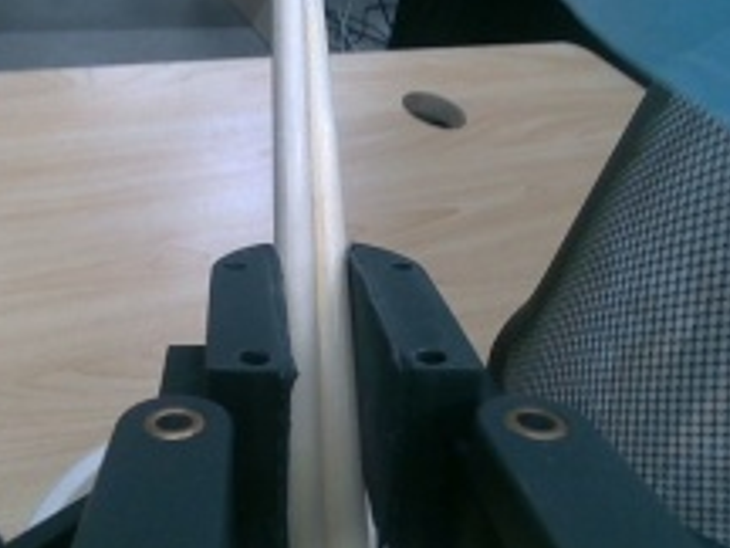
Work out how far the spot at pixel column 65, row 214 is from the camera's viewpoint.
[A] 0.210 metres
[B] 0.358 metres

B

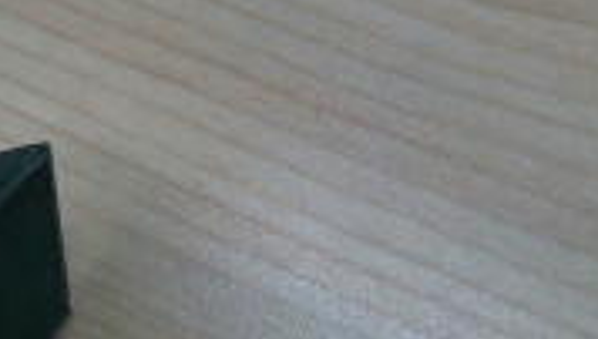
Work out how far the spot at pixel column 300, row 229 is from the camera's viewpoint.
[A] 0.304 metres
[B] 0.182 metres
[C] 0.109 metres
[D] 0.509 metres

C

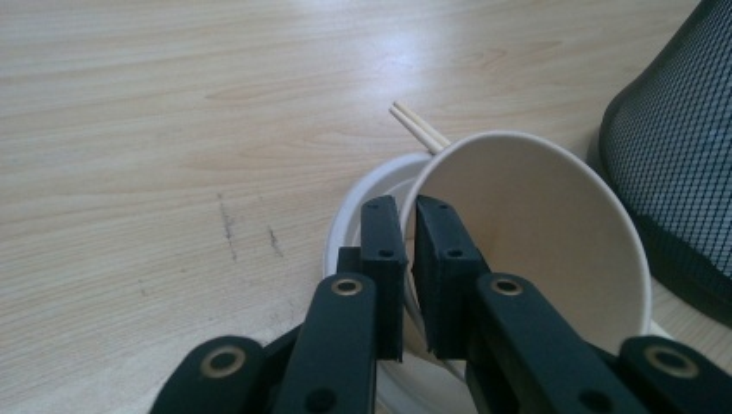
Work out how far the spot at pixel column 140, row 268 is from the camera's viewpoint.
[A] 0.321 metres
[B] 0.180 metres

B

